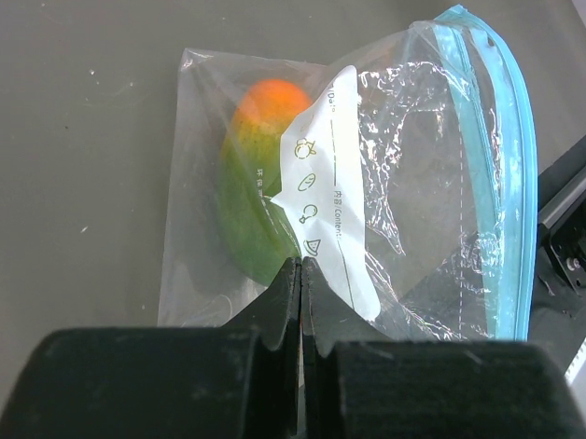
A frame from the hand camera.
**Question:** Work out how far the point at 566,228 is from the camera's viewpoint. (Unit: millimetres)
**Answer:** The depth is 372 mm.

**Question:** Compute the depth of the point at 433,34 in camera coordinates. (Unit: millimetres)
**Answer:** I'd say 170 mm.

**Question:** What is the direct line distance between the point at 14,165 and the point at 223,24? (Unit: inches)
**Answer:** 6.3 in

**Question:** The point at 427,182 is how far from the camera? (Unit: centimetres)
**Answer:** It's 16.7 cm away.

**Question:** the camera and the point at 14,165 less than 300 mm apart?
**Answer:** Yep.

